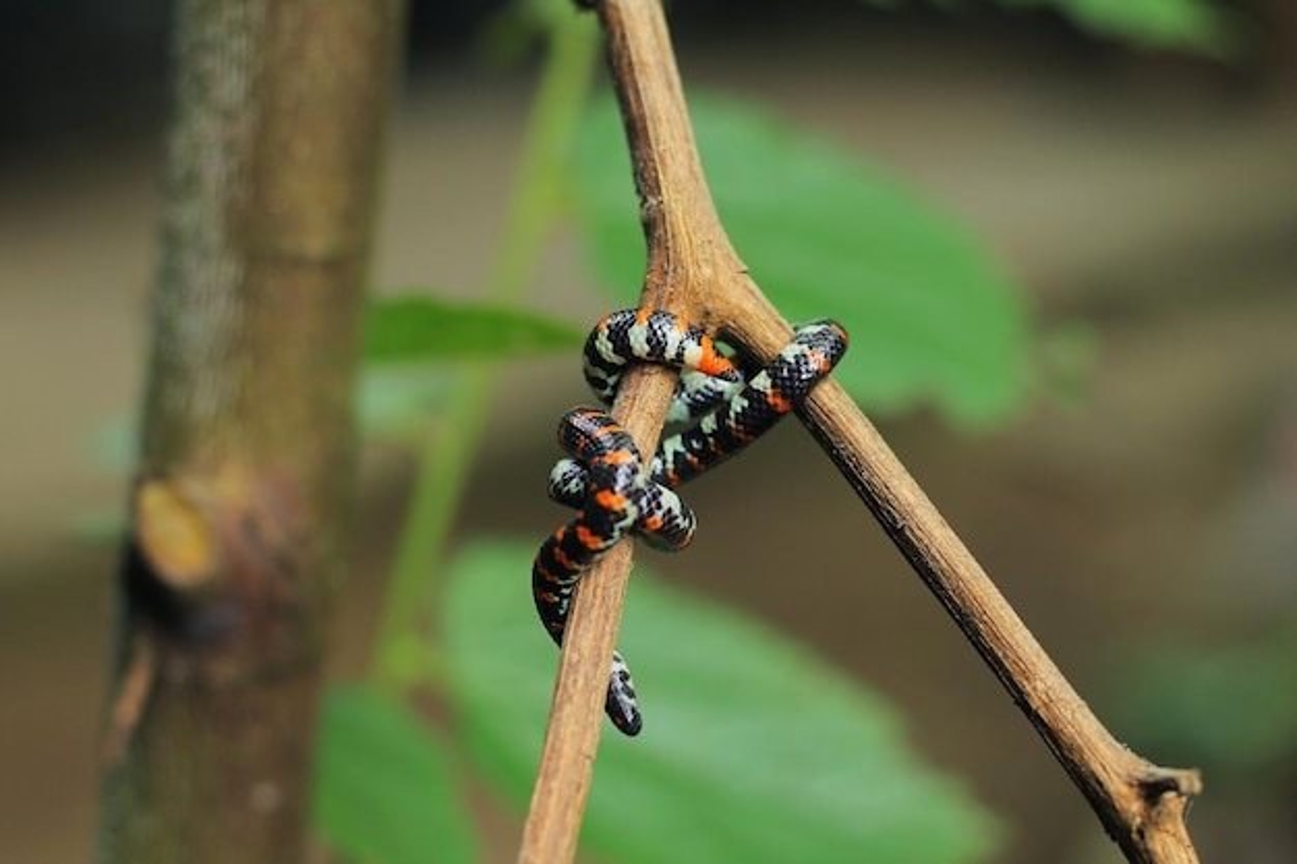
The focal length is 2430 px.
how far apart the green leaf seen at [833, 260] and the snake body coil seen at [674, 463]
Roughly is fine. 15 cm.
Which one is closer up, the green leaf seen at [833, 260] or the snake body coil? The snake body coil.
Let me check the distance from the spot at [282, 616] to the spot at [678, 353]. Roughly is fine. 14 cm.
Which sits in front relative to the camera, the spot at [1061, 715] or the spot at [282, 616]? The spot at [1061, 715].
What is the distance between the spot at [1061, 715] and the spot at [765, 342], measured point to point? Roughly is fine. 7 cm.
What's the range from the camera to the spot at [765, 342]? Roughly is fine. 38 cm.
